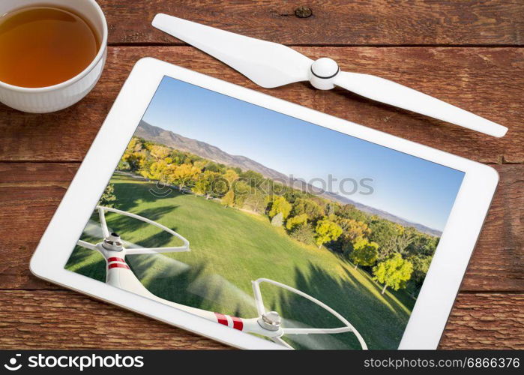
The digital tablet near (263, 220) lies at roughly 540 mm from the camera.
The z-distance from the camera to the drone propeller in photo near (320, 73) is 562 mm.
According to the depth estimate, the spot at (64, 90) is 518 mm from the camera.
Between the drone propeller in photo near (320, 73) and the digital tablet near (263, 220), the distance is 102 mm.
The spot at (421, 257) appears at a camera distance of 529 mm.
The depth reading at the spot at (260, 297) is 518 mm.
